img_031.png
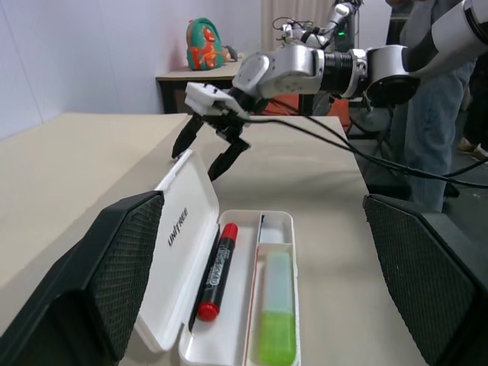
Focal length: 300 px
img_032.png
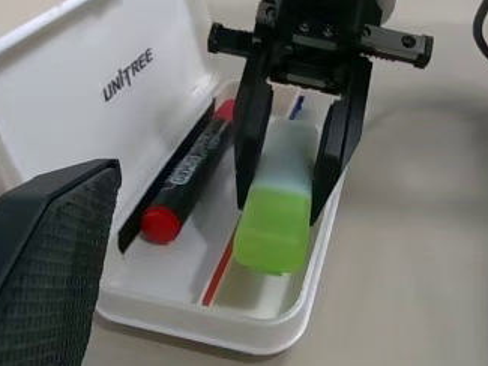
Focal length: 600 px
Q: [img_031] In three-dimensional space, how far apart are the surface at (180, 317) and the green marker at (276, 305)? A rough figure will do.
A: 75 mm
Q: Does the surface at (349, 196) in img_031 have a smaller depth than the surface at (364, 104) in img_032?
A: no
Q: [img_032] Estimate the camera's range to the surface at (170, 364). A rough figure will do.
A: 219 mm
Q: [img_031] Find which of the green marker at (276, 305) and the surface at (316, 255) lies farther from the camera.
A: the surface at (316, 255)
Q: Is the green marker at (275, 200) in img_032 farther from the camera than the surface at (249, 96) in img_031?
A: no
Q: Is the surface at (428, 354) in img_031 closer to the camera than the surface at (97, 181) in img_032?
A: yes
